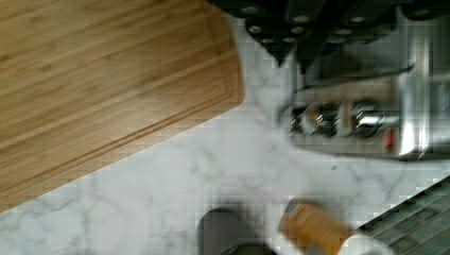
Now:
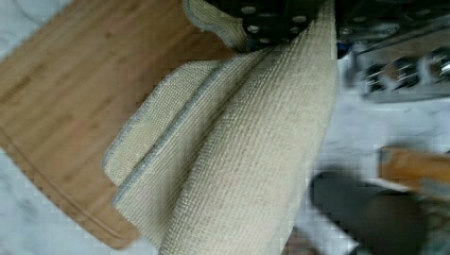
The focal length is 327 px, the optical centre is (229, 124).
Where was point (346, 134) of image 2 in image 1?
[261, 172]
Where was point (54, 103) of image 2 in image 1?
out of view
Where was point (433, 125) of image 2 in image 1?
[355, 193]
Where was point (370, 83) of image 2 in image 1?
[294, 123]
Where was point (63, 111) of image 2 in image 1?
out of view
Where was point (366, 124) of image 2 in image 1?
[285, 169]
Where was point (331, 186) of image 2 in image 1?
[218, 222]
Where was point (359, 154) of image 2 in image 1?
[267, 199]
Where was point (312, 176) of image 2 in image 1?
[210, 207]
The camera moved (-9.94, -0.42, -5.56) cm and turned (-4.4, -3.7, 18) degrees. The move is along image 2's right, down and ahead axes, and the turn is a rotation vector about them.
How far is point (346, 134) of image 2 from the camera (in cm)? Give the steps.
Same point in image 1: (261, 172)
Lens distortion: small
With the camera's turn undone = (261, 172) rotated by (4.4, 3.7, -18) degrees = (291, 132)
Disparity in x = 291 - 346 = -55 px
Pixels from centre = 291 - 229 = 62 px
Depth = (focal length · move right - pixels from centre · move ahead) / disparity = (327 · (-9.94) - 62 · (-5.56)) / (-55) = (-3250.38 - (-344.72)) / (-55) = -2905.66 / (-55) = 52.8 cm
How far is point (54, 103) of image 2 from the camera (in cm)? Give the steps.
Same point in image 1: out of view, so can't triangulate
Depth by eye ≈ 45.7 cm
